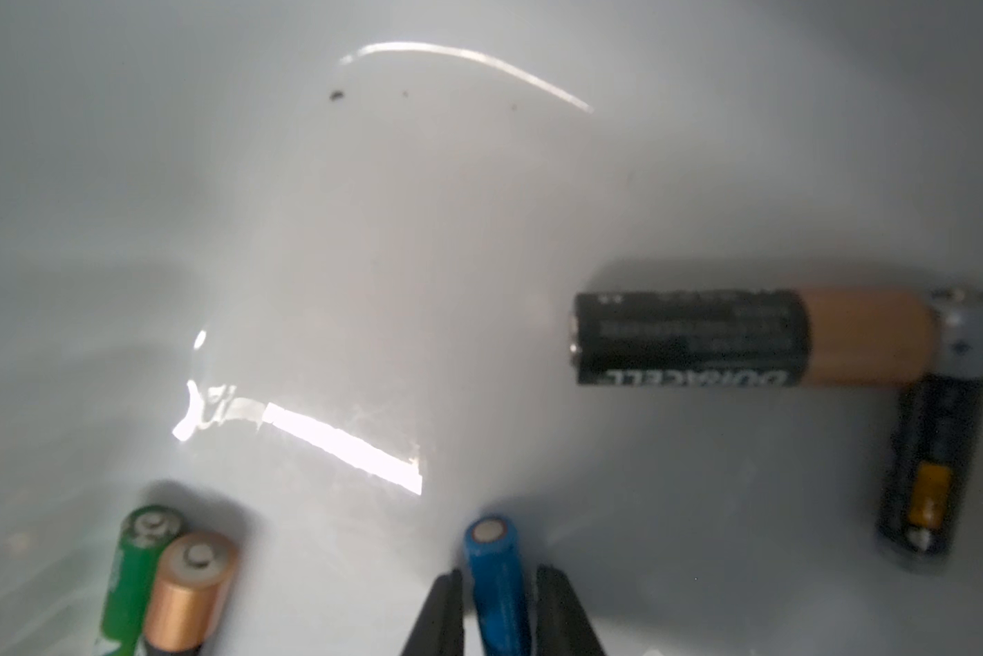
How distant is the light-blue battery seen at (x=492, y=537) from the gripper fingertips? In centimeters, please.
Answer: 1.2 cm.
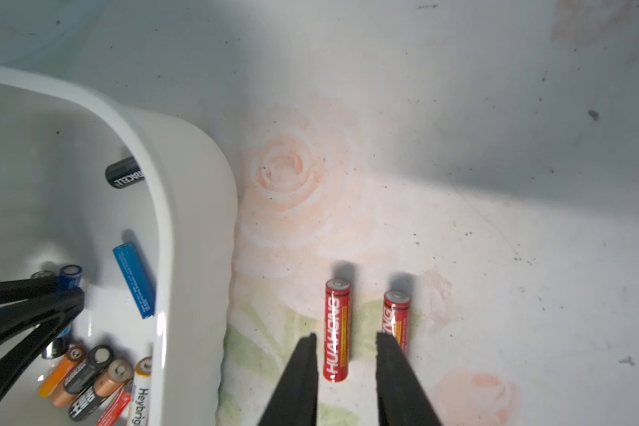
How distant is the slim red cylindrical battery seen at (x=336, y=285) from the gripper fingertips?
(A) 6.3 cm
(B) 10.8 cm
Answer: (A)
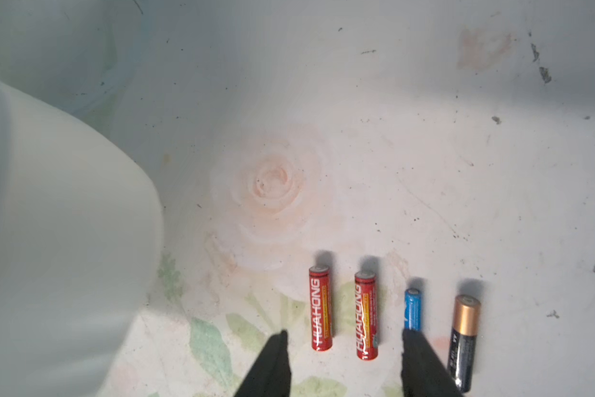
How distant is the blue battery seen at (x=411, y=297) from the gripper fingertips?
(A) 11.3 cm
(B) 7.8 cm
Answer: (A)
